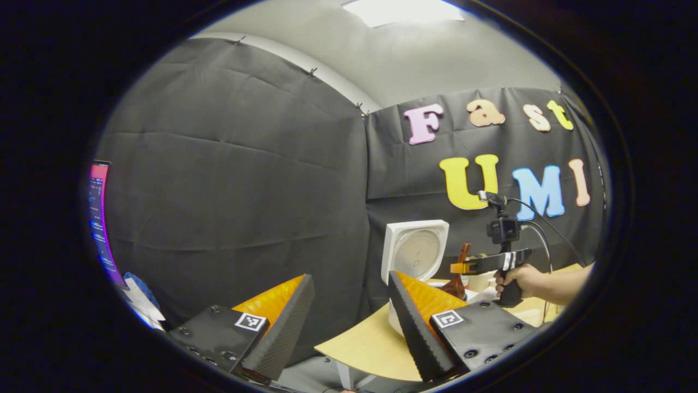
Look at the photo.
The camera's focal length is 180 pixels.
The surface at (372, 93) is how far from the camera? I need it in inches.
Approximately 107.4 in
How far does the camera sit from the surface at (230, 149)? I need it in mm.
Approximately 501 mm
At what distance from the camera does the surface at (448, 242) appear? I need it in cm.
Approximately 86.9 cm
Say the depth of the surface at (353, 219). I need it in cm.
Approximately 113.7 cm
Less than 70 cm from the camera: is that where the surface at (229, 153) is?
Yep
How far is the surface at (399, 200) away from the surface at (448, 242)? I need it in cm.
Approximately 43.7 cm
